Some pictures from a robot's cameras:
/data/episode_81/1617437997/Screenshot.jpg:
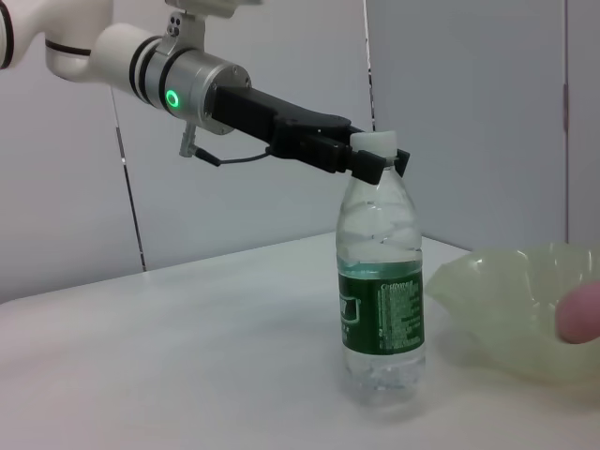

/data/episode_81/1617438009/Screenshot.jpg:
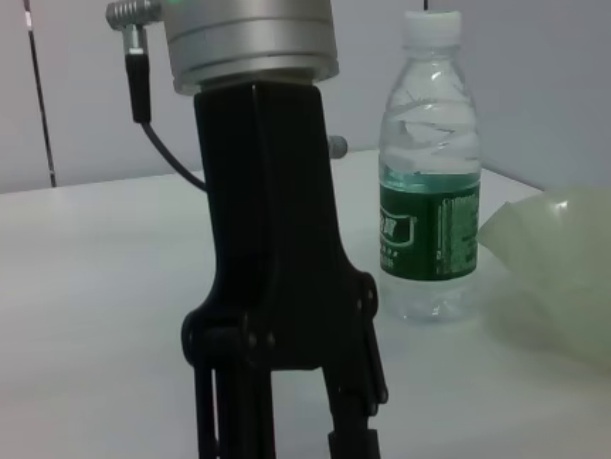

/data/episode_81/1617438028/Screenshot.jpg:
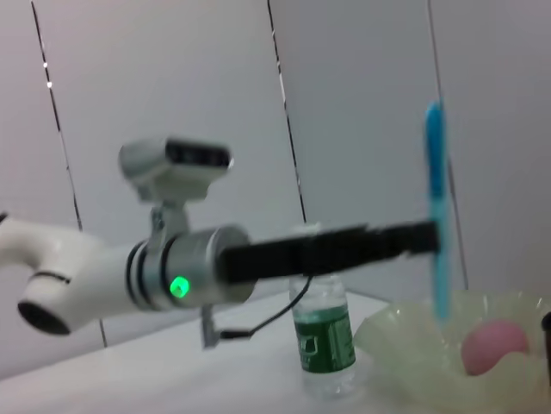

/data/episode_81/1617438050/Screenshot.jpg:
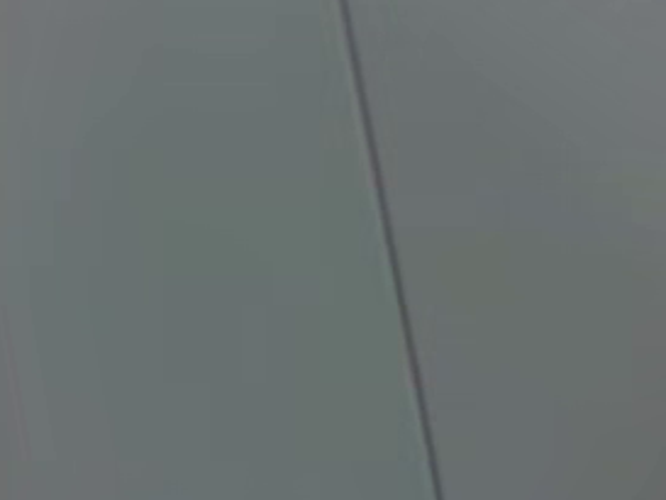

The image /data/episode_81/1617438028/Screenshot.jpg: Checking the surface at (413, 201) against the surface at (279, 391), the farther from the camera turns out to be the surface at (413, 201).
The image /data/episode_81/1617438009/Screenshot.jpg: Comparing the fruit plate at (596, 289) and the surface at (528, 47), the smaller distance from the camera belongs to the fruit plate at (596, 289).
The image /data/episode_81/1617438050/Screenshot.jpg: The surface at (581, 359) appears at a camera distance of 0.52 m.
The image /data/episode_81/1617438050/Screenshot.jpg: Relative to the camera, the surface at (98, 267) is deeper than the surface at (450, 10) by 0.18 m.
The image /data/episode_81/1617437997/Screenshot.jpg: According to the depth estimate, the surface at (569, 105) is 0.57 m from the camera.
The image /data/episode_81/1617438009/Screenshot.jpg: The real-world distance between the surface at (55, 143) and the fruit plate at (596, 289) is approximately 0.58 m.
